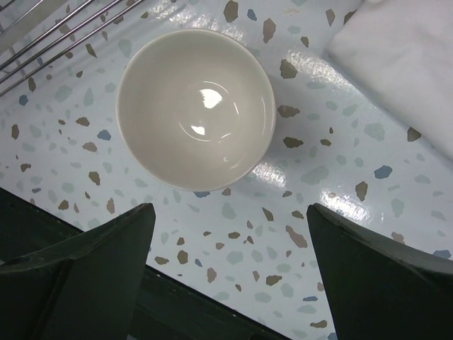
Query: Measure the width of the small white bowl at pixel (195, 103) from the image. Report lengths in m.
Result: The small white bowl at pixel (195, 103) is approximately 0.114 m in width.
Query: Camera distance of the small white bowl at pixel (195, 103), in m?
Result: The depth of the small white bowl at pixel (195, 103) is 0.255 m.
